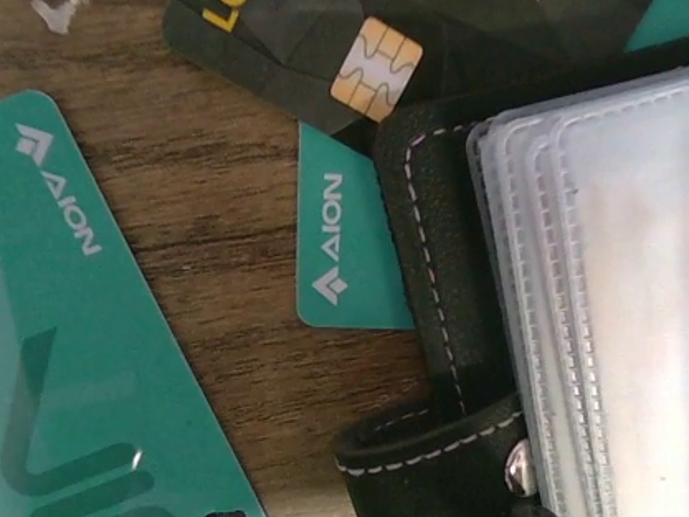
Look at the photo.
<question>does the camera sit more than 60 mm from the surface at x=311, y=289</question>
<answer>yep</answer>
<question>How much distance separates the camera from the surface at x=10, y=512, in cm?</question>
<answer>10.1 cm</answer>
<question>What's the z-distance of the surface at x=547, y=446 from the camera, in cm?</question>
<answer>8.3 cm</answer>
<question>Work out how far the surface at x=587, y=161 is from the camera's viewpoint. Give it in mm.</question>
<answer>73 mm</answer>
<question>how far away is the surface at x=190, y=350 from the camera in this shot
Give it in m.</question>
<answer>0.097 m</answer>
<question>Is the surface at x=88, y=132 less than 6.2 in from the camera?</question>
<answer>yep</answer>
